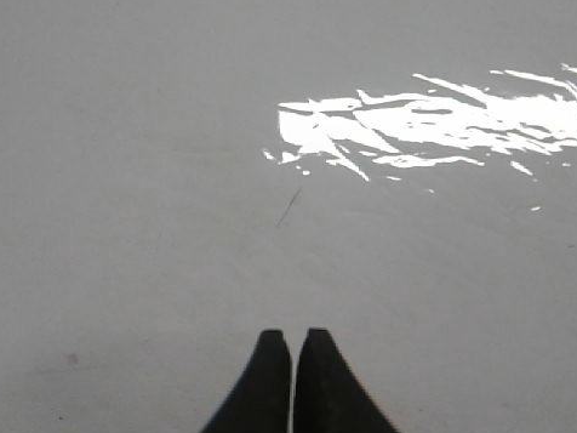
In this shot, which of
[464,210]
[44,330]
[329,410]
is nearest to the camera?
[329,410]

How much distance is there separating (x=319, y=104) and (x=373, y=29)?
4.3 cm

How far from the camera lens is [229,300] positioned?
20.4 cm

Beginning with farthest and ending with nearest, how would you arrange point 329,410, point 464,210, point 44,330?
1. point 464,210
2. point 44,330
3. point 329,410

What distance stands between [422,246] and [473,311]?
2.8cm

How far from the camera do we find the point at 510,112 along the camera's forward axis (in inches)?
9.25

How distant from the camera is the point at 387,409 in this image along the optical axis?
0.194 meters

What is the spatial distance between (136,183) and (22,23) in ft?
0.274

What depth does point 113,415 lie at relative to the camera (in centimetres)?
18.9

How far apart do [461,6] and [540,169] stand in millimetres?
78

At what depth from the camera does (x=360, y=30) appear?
0.245 meters

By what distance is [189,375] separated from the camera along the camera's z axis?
0.639 ft

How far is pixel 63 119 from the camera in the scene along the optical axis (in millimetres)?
224

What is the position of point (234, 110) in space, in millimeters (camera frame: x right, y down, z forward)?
(-21, -41, 229)

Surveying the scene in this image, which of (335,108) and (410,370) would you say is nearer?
(410,370)

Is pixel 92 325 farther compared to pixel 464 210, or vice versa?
pixel 464 210

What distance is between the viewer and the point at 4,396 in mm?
189

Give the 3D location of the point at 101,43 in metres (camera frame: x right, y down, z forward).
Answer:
(-0.074, -0.068, 0.236)

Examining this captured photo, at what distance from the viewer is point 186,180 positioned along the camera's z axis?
0.218 meters

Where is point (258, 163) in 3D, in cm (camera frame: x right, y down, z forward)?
(-1.1, -2.0, 22.2)

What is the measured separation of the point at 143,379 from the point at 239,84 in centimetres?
11.4

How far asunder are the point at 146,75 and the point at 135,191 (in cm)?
4.8
